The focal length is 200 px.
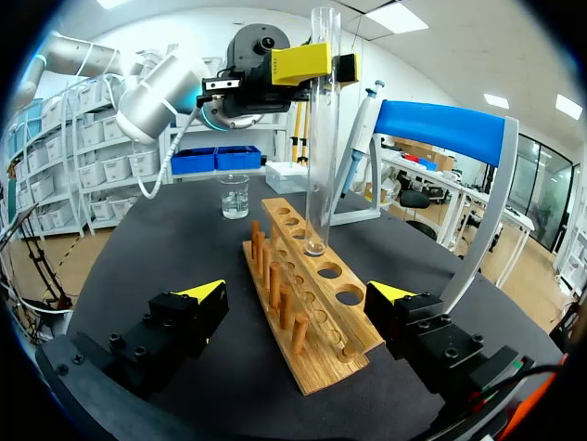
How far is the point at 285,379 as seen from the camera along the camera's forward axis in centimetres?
13.7

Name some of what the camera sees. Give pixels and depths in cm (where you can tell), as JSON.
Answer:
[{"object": "glass test tube", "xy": [321, 128]}, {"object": "small beaker", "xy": [234, 195]}, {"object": "pipette", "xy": [361, 137], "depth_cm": 29.4}]

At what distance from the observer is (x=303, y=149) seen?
2003mm

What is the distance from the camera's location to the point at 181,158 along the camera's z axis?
56.77 inches

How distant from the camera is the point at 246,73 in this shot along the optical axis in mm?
139

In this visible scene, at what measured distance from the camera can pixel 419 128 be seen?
0.218 m

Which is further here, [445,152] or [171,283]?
[445,152]

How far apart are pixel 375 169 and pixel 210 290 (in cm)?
40.6

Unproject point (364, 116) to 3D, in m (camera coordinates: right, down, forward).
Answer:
(0.120, -0.175, 0.281)

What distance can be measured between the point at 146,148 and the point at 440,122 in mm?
2393

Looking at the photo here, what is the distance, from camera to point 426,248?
33.7 centimetres

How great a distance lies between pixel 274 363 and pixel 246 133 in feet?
7.654

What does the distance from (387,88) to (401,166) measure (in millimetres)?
1866

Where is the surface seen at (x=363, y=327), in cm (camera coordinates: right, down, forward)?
(4.5, 7.0, 10.8)

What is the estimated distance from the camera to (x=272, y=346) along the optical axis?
0.169 metres

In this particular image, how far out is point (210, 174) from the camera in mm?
1613

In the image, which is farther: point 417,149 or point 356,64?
point 417,149

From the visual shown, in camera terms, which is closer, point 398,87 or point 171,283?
point 171,283
